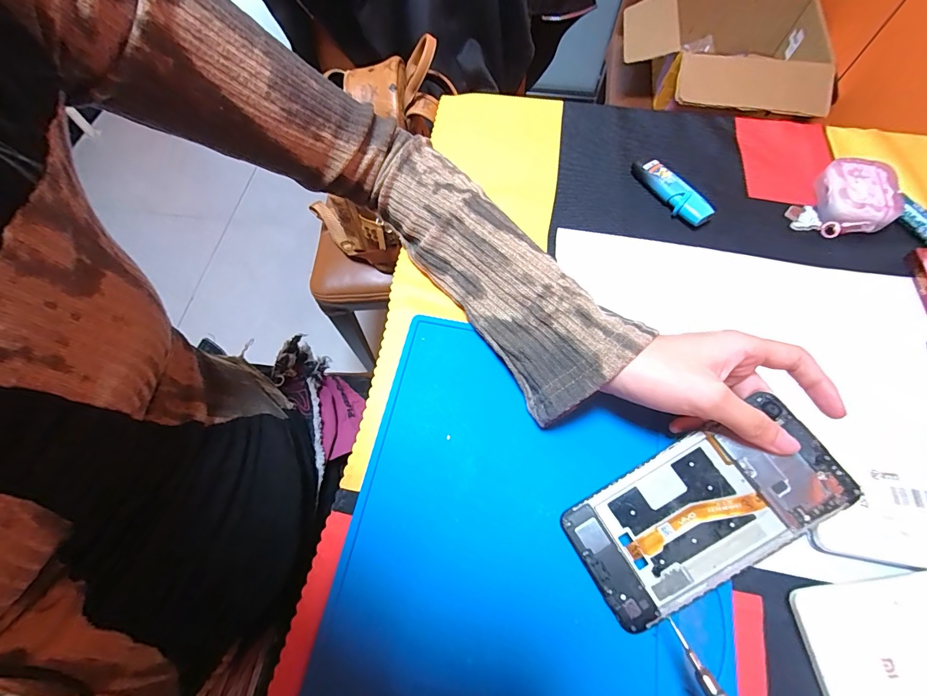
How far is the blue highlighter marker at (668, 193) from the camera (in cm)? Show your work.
Edge pixels: (635, 162), (702, 224)
Physical size parallel to the image plane ≈ 8.2 cm
Size in the image = sqrt((702 - 635)^2 + (224 - 162)^2) = 91 px
Focal length ≈ 390 px
Distance = focal length * physical size / size in the image = 390 * 8.2 / 91 = 35.1 cm
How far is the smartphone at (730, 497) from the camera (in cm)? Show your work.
Edge pixels: (592, 580), (818, 440)
Physical size parallel to the image plane ≈ 15.4 cm
Size in the image = sqrt((818 - 592)^2 + (580 - 440)^2) = 266 px
Distance = focal length * physical size / size in the image = 390 * 15.4 / 266 = 22.6 cm
